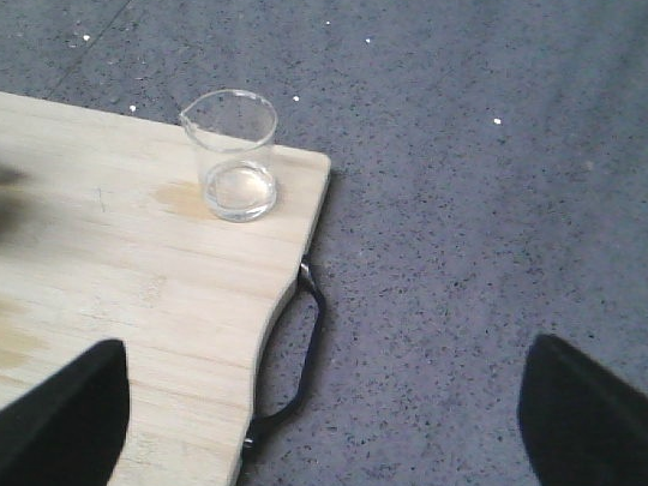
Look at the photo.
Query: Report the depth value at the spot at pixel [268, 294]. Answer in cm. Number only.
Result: 31.1
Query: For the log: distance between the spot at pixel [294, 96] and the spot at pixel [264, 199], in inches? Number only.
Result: 5.4
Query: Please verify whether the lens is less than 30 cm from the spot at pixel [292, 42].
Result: no
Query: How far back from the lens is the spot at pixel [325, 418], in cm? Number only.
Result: 28.9
